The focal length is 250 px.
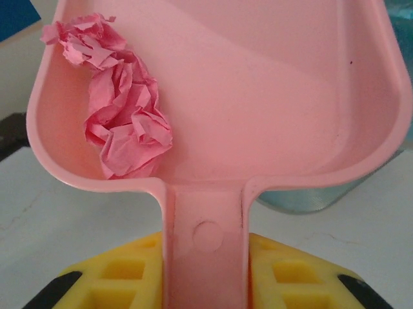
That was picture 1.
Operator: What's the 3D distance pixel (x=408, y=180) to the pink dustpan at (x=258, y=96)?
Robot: Pixel (x=408, y=180) and the pink dustpan at (x=258, y=96) are 46.3 cm apart.
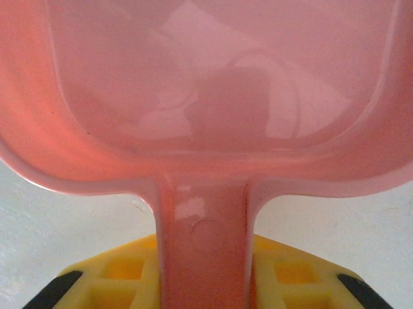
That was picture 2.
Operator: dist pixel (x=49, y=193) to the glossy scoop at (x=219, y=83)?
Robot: A string stretched from pixel (x=49, y=193) to the glossy scoop at (x=219, y=83) would measure 9.2 cm.
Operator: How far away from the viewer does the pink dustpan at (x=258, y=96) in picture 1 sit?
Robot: Looking through the camera, the pink dustpan at (x=258, y=96) in picture 1 is about 12.0 cm away.
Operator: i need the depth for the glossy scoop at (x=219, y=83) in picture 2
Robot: The glossy scoop at (x=219, y=83) in picture 2 lies at roughly 9.6 cm from the camera.
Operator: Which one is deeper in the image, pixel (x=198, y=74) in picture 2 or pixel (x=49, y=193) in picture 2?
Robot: Given pixel (x=49, y=193) in picture 2 and pixel (x=198, y=74) in picture 2, the farther one from the lens is pixel (x=49, y=193) in picture 2.
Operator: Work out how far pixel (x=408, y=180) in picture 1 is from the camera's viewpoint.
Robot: The camera is separated from pixel (x=408, y=180) in picture 1 by 43.7 cm.
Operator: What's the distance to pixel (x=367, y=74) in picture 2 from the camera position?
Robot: The depth of pixel (x=367, y=74) in picture 2 is 9.1 cm.
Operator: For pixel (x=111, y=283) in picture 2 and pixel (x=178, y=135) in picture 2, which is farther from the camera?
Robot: From the camera's viewpoint, the farther of pixel (x=111, y=283) in picture 2 and pixel (x=178, y=135) in picture 2 is pixel (x=178, y=135) in picture 2.
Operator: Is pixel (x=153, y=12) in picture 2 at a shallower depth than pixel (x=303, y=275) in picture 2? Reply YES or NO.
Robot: NO
